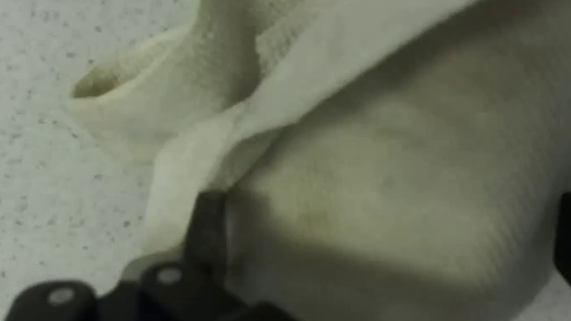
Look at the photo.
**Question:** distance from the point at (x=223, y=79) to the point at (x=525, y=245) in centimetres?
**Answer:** 8.7 cm

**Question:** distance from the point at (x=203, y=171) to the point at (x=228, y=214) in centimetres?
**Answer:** 1.5 cm

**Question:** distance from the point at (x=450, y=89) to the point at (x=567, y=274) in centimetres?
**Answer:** 5.7 cm

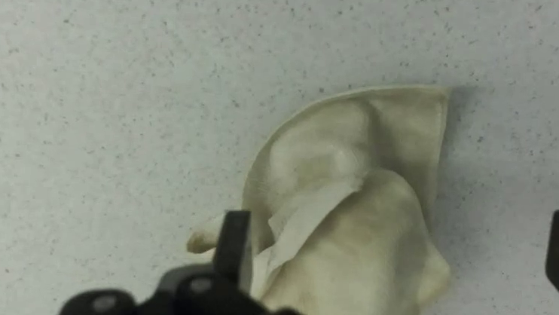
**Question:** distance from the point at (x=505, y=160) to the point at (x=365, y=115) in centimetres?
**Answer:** 9.6 cm

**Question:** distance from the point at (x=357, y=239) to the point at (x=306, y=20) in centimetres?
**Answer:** 12.0 cm

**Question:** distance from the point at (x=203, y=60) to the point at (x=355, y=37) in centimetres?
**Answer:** 8.4 cm

